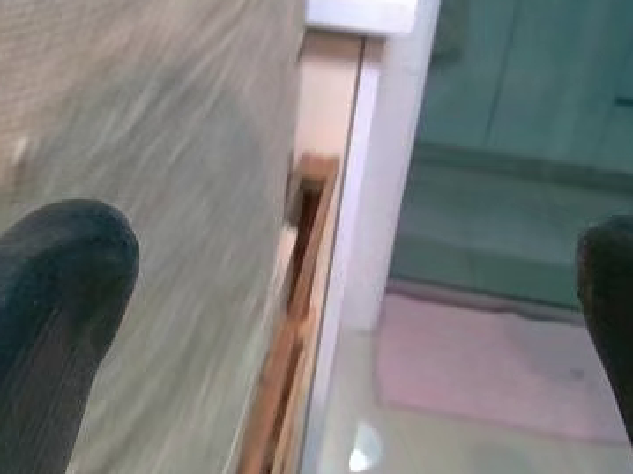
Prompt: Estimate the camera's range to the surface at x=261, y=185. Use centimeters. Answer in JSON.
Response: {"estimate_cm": 32.3}

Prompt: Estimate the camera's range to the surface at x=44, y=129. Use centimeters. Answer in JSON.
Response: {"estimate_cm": 12.2}

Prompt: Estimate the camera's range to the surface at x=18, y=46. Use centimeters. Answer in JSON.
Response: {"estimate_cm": 11.3}

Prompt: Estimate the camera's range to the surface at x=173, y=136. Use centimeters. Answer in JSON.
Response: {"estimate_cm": 18.2}

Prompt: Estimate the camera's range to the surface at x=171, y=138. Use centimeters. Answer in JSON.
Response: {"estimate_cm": 18.2}

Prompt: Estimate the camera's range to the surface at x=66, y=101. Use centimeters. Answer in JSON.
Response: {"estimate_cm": 12.6}

